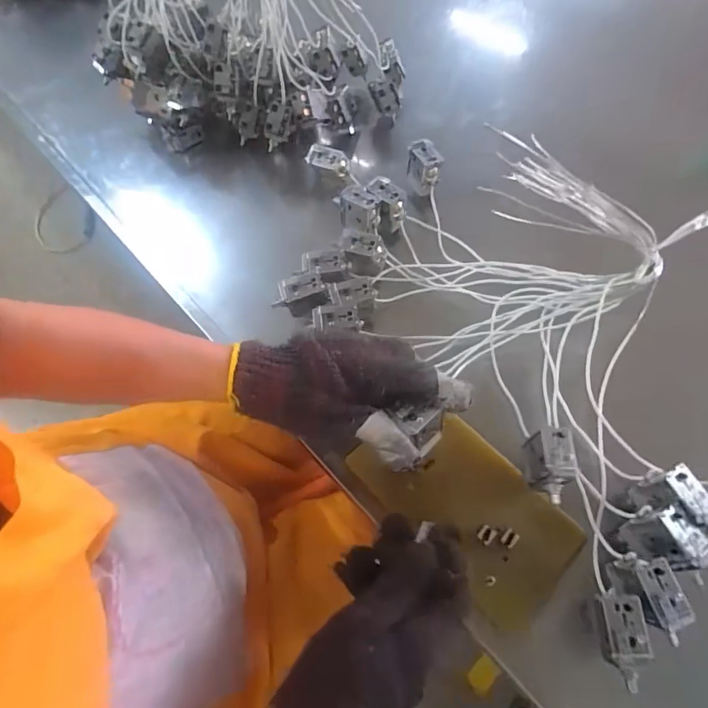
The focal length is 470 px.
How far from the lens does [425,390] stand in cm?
33.3

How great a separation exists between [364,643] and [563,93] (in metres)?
1.95

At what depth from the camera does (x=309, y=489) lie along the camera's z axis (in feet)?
1.95

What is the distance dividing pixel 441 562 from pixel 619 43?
185.6 centimetres

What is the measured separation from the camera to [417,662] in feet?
0.89

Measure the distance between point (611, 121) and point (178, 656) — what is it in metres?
2.07

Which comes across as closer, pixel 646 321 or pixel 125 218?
pixel 125 218

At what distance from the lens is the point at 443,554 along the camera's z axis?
315 millimetres

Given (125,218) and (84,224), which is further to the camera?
(84,224)

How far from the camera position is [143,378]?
33.5 cm

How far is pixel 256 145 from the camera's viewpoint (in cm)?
60.8

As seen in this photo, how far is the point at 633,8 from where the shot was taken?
4.561 ft

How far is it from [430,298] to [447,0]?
51.66 inches

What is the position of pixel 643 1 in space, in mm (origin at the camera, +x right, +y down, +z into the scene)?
(872, -1060, 1370)

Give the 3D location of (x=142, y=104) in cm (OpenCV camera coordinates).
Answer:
(-25.6, -30.2, 57.1)

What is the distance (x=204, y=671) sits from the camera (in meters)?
0.35

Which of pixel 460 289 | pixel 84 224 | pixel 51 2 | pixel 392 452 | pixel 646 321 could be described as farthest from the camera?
pixel 84 224

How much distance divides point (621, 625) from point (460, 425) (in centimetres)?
17.3

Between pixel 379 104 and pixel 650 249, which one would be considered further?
pixel 379 104

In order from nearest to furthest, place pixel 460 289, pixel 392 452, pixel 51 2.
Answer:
1. pixel 392 452
2. pixel 460 289
3. pixel 51 2

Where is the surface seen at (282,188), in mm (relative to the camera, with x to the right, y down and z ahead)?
(-90, -210, 594)

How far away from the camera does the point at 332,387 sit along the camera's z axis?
1.009ft

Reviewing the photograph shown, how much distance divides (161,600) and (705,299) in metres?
0.80
